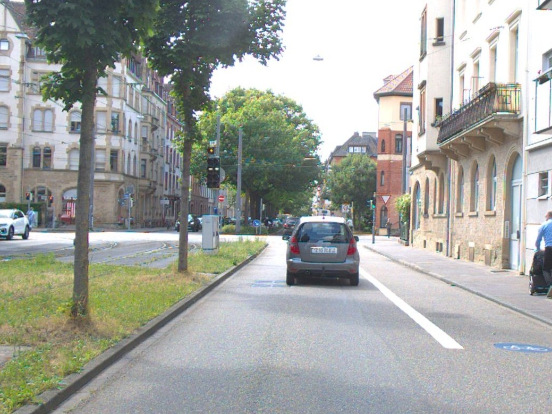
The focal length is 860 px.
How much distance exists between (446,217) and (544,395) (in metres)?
32.1

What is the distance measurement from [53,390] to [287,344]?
3.76 meters

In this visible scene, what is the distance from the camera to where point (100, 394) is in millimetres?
7387

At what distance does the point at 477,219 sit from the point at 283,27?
49.9 feet

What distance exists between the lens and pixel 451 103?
122 feet

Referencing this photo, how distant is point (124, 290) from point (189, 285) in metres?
1.52

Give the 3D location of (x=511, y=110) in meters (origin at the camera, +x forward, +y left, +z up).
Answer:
(25.66, -7.15, 2.79)

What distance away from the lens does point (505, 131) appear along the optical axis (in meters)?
25.7

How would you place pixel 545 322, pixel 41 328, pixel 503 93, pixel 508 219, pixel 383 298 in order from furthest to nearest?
pixel 508 219, pixel 503 93, pixel 383 298, pixel 545 322, pixel 41 328

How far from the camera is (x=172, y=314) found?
1294cm

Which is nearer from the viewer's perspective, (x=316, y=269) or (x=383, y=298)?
(x=383, y=298)

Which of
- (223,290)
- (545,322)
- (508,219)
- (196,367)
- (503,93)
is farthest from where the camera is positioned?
(508,219)

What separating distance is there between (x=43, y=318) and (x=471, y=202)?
79.0ft

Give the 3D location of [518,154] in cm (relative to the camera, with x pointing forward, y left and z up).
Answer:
(2658, -765, 157)

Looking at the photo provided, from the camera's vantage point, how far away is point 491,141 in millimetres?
28417

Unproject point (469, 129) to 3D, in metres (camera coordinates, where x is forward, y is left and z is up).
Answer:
(29.56, -6.74, 2.57)

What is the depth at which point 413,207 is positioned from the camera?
5138 cm

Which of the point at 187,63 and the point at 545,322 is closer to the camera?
the point at 545,322

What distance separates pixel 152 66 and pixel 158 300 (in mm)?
7321

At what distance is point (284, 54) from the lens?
769 inches

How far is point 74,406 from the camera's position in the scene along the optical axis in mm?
7022

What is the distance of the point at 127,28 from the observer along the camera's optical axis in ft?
37.1

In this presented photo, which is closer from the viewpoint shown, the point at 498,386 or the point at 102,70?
the point at 498,386
